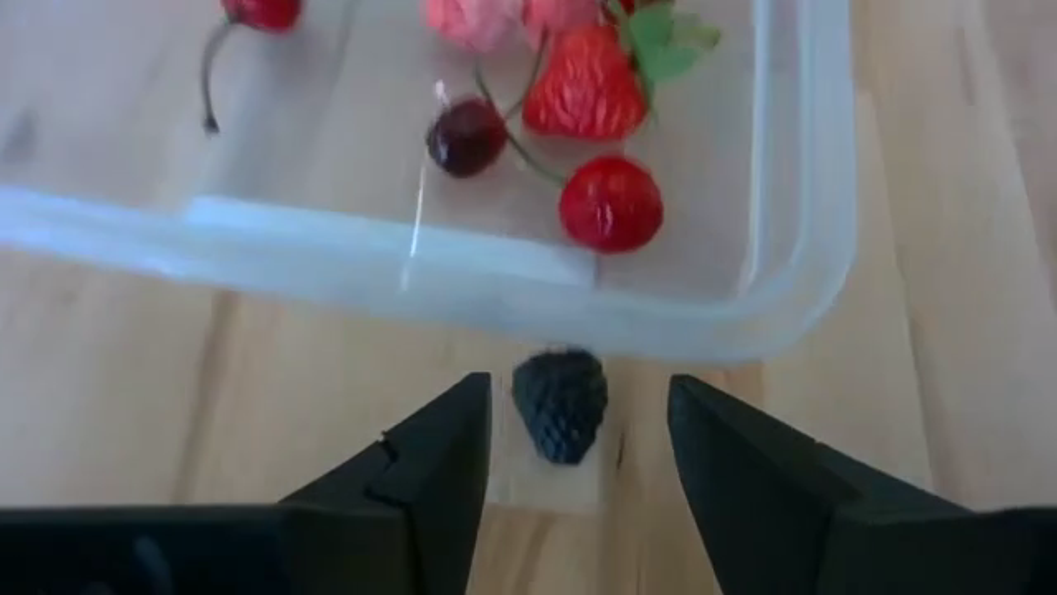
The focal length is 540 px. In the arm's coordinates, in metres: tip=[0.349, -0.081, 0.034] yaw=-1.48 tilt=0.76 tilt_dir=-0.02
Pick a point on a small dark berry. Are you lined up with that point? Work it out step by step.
Small dark berry: at (560, 402)
Where the gripper would land if lowered straight down: (572, 410)
Gap right in the picture ≈ -0.003 m
Gap up in the picture ≈ 0.001 m
Picture right, in the arm's axes = (cos(yaw), sin(yaw)) = (cos(-1.48), sin(-1.48)) = (0.091, -0.996)
Picture up, in the arm's axes = (-sin(yaw), cos(yaw)) = (0.996, 0.091)
Move = gap right × picture right + gap up × picture up = -0.003 × (0.091, -0.996) + 0.001 × (0.996, 0.091) = (0.001, 0.003) m
Goal = tip + move = (0.349, -0.081) + (0.001, 0.003) = (0.350, -0.078) m
Distance to move = √(0.001² + 0.003²) = 0.003 m
Lined up (within 0.02 m)? 0.003 < 0.02, so yes
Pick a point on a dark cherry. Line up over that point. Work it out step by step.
Dark cherry: at (466, 136)
Where the gripper would land if lowered straight down: (572, 410)
Gap right in the picture ≈ -0.028 m
Gap up in the picture ≈ 0.073 m
Picture right, in the arm's axes = (cos(yaw), sin(yaw)) = (cos(-1.48), sin(-1.48)) = (0.091, -0.996)
Picture up, in the arm's axes = (-sin(yaw), cos(yaw)) = (0.996, 0.091)
Move = gap right × picture right + gap up × picture up = -0.028 × (0.091, -0.996) + 0.073 × (0.996, 0.091) = (0.070, 0.035) m
Goal = tip + move = (0.349, -0.081) + (0.070, 0.035) = (0.419, -0.046) m
Distance to move = √(0.070² + 0.035²) = 0.078 m
Lined up before moving (within 0.02 m)? 0.078 ≥ 0.02, so no
